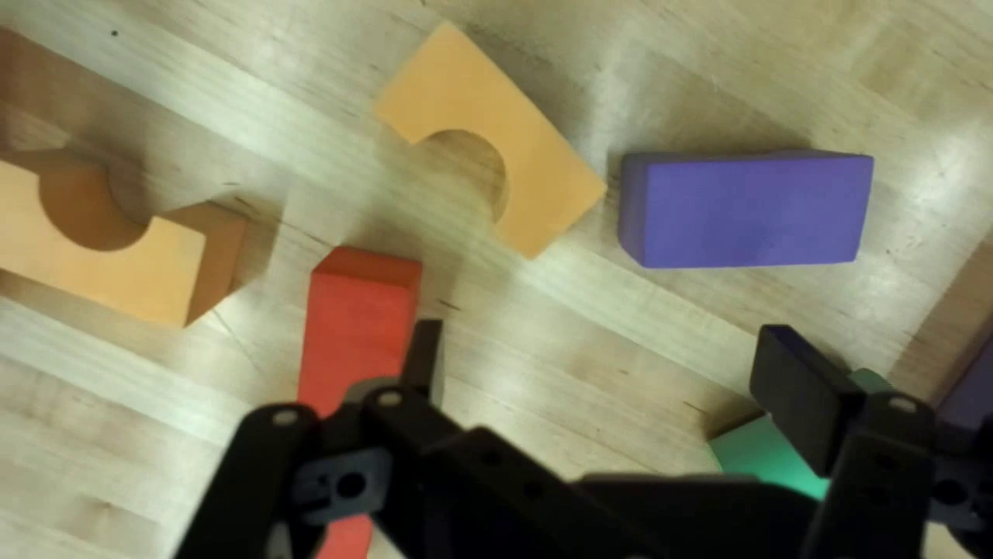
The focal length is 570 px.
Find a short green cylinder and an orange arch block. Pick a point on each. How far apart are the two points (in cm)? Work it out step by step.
Short green cylinder: at (767, 453), depth ≈ 22.9 cm
Orange arch block: at (520, 133), depth ≈ 18.4 cm
Offset in the image plane ≈ 15.5 cm
Depth offset = 22.9 - 18.4 = 4.5 cm
Total distance = sqrt(offset in the image plane^2 + depth offset^2) = sqrt(15.5^2 + 4.5^2) = 16.1 cm
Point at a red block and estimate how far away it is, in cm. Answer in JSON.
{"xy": [356, 333], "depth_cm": 20.4}
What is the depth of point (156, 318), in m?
0.203
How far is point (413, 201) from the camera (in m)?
0.228
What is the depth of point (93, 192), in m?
0.216
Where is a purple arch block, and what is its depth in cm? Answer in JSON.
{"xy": [753, 209], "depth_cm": 19.2}
